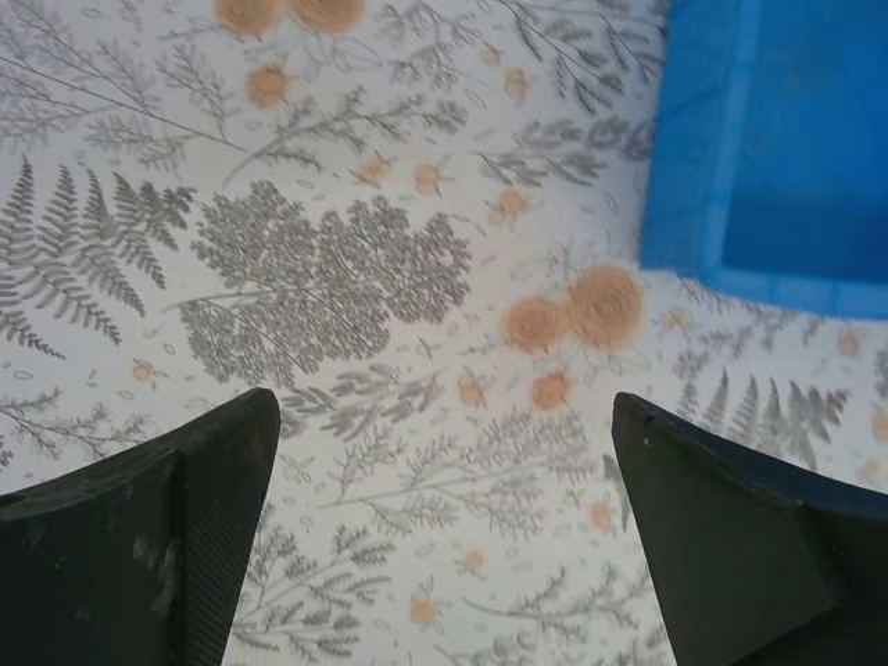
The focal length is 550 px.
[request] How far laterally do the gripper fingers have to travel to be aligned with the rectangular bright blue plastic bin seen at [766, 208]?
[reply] right by 18.1 cm
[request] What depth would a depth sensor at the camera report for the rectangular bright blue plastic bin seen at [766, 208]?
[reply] approximately 30.3 cm
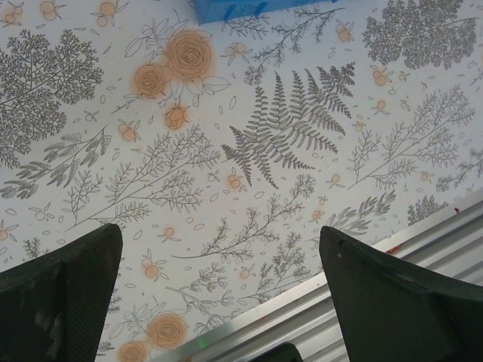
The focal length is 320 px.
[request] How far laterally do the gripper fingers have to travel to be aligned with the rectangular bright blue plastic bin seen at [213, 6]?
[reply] left by 0.6 cm
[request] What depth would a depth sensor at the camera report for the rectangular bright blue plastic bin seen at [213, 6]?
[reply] approximately 24.4 cm
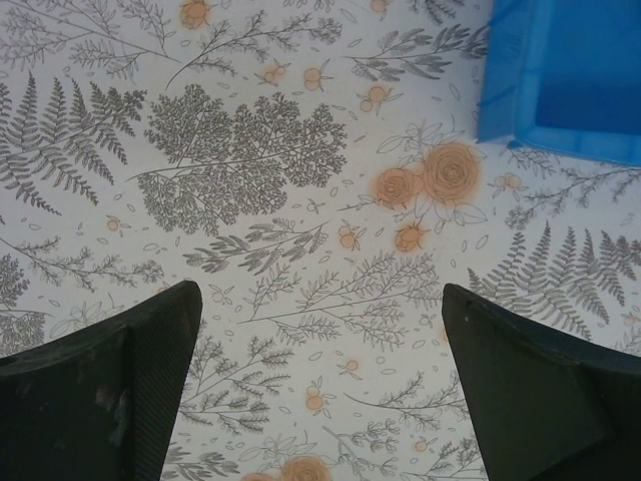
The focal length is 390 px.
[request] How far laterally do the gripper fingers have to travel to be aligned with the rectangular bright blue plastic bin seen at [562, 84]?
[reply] right by 17.0 cm
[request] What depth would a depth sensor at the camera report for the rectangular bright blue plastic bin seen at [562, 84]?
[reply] approximately 27.4 cm
